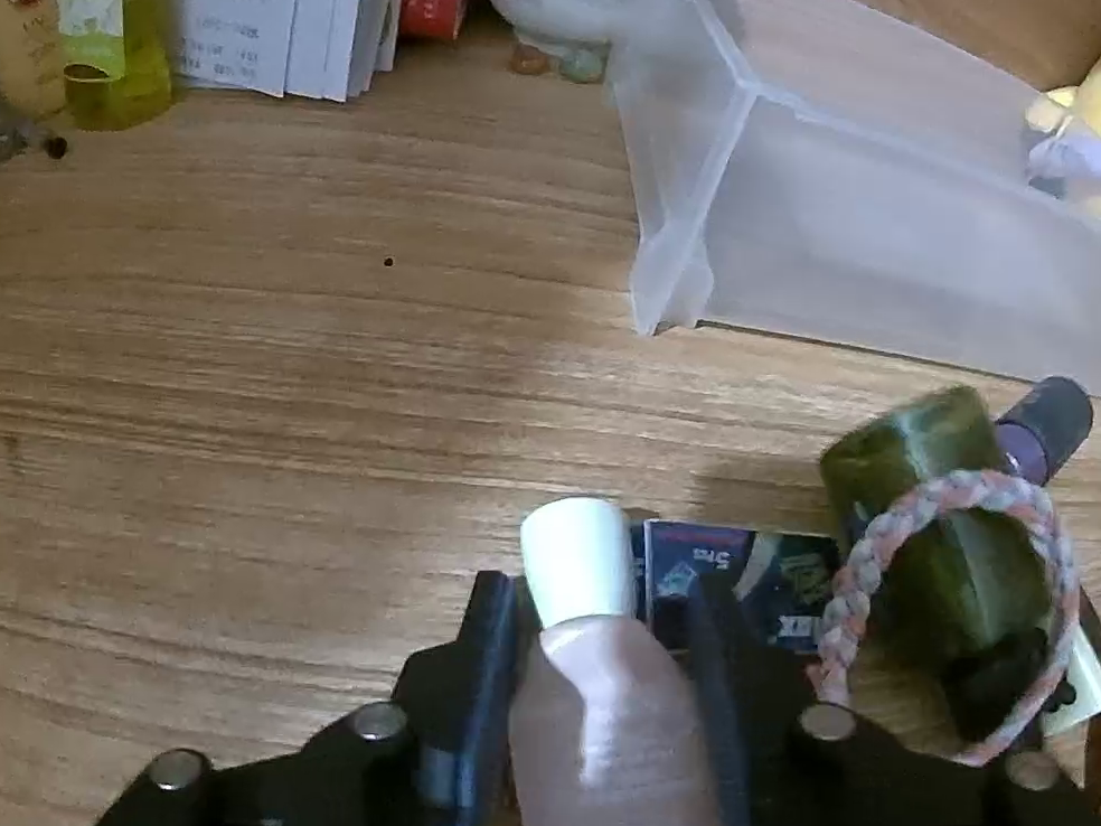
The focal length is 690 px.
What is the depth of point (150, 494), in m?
0.123
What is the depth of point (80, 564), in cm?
10.8
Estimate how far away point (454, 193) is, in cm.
21.1
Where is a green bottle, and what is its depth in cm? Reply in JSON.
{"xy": [962, 602], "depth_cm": 11.5}
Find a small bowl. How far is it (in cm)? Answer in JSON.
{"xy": [552, 6], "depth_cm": 25.9}
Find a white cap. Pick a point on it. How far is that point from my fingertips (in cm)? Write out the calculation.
Where the fingertips would meet: pixel (603, 599), depth ≈ 13.1 cm
White cap: pixel (577, 542), depth ≈ 12.1 cm
Forward = object depth - fingertip depth = 12.1 - 13.1 = -1.0 cm
Right of the fingertips ≈ -0.5 cm
Down from the fingertips ≈ -1.3 cm
Total distance = sqrt(forward^2 + right^2 + down^2) = sqrt((-1.0)^2 + (-0.5)^2 + (-1.3)^2) = 1.7 cm
